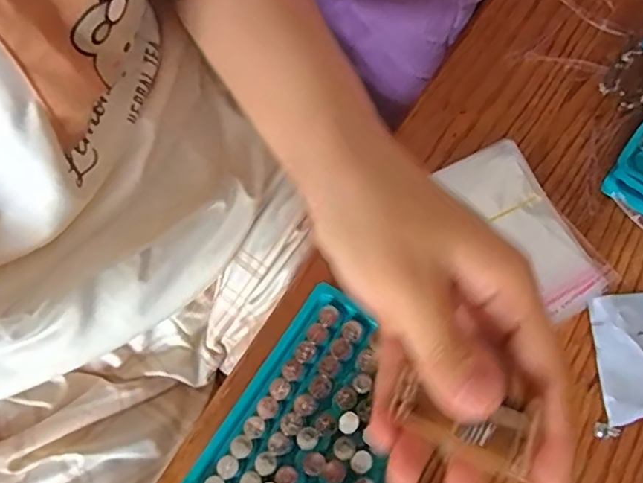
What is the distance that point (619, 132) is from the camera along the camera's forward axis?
0.350 metres

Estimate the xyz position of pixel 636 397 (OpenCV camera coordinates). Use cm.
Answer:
(17.4, 8.6, 30.7)

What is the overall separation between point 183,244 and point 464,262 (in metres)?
0.214

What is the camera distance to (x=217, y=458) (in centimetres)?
31.9

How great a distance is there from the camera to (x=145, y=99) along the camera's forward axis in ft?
1.065

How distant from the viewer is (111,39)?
262 mm

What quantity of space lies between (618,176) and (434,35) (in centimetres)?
14.8

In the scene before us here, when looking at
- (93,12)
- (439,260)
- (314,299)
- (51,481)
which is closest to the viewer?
(439,260)

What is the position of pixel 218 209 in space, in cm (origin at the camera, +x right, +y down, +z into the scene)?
(-5.8, -1.9, 35.7)

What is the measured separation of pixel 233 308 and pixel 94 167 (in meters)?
0.127

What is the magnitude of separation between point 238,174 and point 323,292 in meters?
0.089

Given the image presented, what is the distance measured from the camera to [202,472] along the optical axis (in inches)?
12.46

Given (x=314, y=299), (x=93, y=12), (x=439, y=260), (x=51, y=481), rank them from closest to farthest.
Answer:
(x=439, y=260)
(x=93, y=12)
(x=314, y=299)
(x=51, y=481)

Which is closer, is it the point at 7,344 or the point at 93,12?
the point at 93,12

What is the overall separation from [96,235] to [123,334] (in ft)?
0.209

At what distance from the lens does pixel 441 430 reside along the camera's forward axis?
18.8 cm

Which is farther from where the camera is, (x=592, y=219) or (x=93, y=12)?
(x=592, y=219)

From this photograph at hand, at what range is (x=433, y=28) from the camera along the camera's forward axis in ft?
1.219

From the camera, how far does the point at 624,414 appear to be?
1.007 ft

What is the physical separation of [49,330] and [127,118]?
0.425ft

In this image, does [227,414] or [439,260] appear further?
[227,414]

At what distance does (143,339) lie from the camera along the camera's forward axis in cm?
38.8

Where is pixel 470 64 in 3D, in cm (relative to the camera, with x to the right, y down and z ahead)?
(9.9, -11.7, 37.7)
